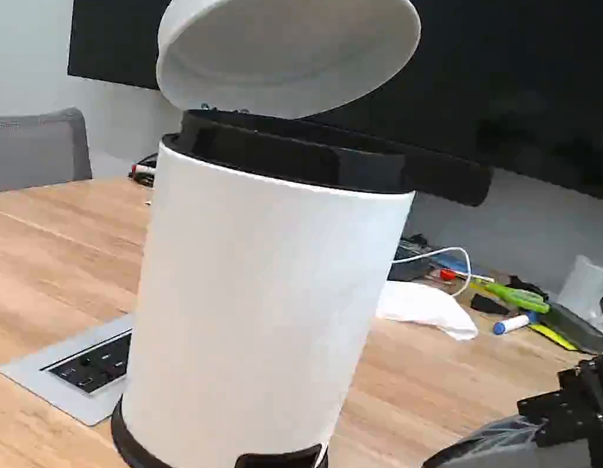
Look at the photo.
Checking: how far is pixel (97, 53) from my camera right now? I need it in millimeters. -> 1413 millimeters.
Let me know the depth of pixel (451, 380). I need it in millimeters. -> 701 millimeters.
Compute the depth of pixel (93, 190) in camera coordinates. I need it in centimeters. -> 121 centimeters.
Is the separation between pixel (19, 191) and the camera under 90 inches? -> Yes.
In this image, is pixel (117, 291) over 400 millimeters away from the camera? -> Yes.
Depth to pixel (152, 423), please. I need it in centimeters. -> 39 centimeters.
